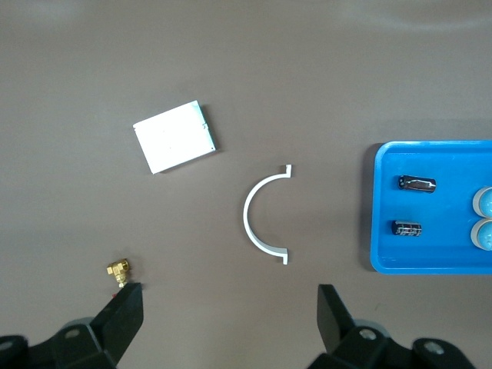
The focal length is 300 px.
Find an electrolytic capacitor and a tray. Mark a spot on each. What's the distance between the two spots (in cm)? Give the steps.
Electrolytic capacitor: pixel (407, 182), depth ≈ 57.8 cm
Tray: pixel (458, 164), depth ≈ 59.2 cm
Gap in the image plane ≈ 11.6 cm
Depth gap = 59.2 - 57.8 = 1.4 cm
Distance = sqrt(gap in the image plane^2 + depth gap^2) = sqrt(11.6^2 + 1.4^2) = 11.7 cm
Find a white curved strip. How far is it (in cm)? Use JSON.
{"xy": [275, 251], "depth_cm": 60.0}
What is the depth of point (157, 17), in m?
0.57
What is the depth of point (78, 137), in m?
0.60
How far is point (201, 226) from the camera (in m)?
0.62
